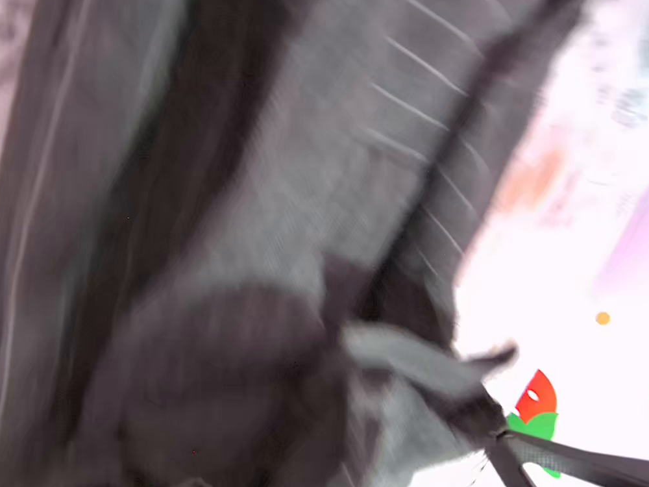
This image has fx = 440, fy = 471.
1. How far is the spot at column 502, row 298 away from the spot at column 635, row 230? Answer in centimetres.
38.9 centimetres
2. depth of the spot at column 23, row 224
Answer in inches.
3.1 inches
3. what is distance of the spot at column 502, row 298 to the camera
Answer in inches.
14.1 inches
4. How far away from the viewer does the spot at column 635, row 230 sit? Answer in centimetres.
63.5 centimetres
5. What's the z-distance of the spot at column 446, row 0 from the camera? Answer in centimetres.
13.0 centimetres
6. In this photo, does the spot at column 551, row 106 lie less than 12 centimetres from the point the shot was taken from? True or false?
False
